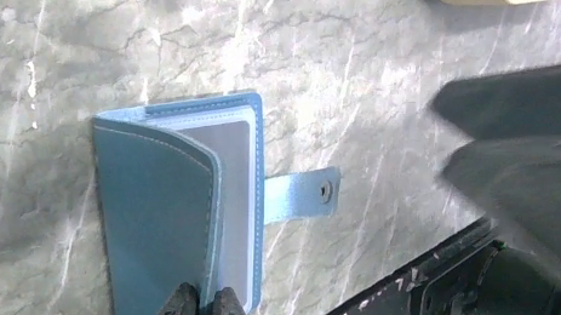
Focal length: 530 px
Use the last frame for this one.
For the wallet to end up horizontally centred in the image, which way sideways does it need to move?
Right.
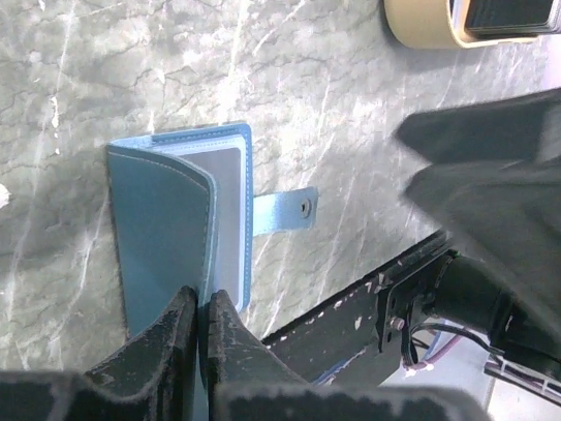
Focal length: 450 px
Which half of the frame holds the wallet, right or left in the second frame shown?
Left.
